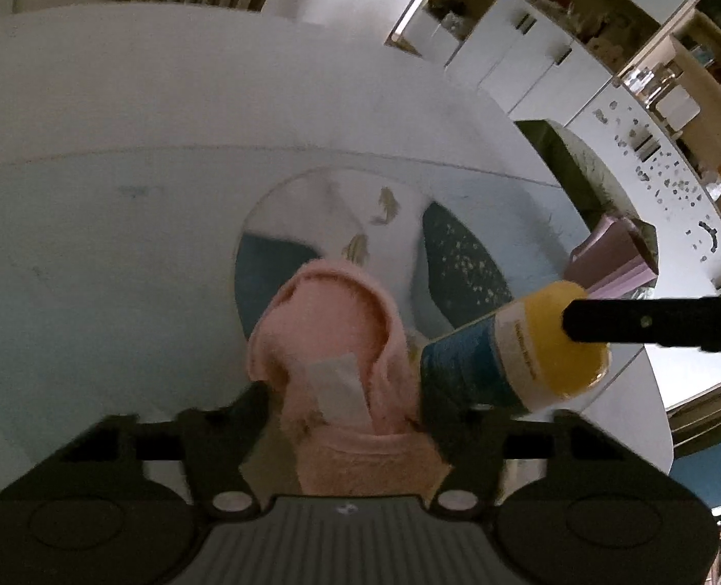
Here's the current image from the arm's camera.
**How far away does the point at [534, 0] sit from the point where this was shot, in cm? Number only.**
175.6

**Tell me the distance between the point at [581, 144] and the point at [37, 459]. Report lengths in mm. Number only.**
962

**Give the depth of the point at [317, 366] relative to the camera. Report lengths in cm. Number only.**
12.3

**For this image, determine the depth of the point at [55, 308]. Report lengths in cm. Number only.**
15.1

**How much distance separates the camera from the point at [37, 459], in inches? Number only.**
4.5

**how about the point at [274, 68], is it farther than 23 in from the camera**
No.

